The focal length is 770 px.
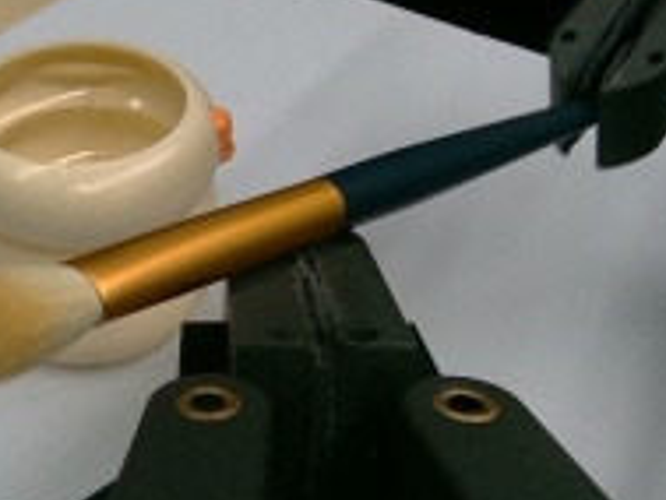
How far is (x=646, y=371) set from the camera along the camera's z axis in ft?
1.149

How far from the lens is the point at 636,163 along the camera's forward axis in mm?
460

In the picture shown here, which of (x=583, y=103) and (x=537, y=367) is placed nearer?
(x=583, y=103)

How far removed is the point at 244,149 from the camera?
1.380 feet

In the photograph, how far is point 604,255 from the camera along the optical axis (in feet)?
1.315

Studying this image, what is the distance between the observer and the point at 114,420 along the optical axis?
289mm

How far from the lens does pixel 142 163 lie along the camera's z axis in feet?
0.812

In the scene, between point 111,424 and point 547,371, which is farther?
point 547,371

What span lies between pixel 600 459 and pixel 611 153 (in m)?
0.188

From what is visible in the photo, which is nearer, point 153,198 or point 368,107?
point 153,198

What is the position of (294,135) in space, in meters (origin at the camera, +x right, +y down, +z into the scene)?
(-0.023, -0.065, 0.438)

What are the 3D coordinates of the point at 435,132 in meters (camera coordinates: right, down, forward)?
(0.058, -0.069, 0.459)

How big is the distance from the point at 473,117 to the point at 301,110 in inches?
4.09

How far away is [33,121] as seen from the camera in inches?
11.95

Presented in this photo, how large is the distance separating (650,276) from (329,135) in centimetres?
17.9

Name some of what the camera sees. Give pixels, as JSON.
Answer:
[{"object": "handle", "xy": [456, 167]}]

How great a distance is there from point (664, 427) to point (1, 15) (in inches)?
19.09

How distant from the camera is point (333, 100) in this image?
46.8cm
